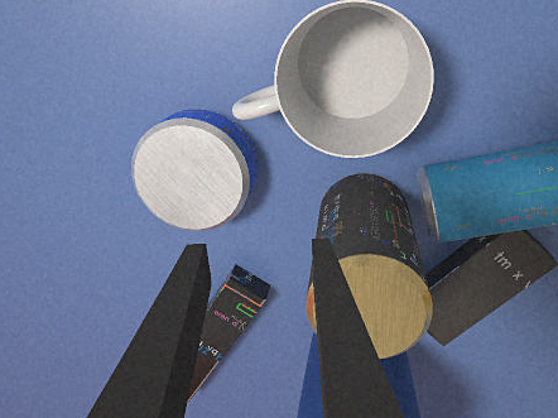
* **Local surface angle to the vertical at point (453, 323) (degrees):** 90
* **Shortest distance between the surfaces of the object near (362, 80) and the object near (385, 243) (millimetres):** 36
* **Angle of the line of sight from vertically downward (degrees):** 27
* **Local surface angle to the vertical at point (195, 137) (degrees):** 90
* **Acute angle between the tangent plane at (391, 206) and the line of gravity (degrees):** 0
